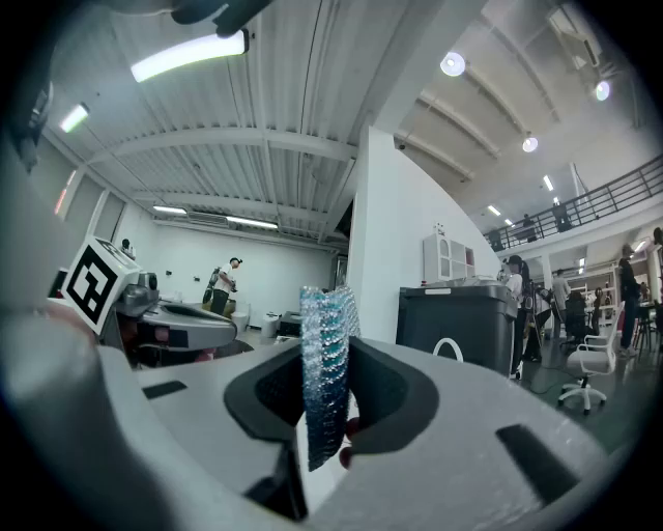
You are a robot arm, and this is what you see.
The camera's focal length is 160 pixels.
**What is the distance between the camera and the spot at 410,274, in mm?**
Depth: 1981 millimetres.

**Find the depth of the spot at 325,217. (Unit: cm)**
Approximately 331.6 centimetres.

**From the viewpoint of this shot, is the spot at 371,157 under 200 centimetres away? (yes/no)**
yes

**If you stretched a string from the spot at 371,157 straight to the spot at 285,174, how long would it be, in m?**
I'd say 1.712 metres.

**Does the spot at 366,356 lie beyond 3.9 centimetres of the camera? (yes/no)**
yes

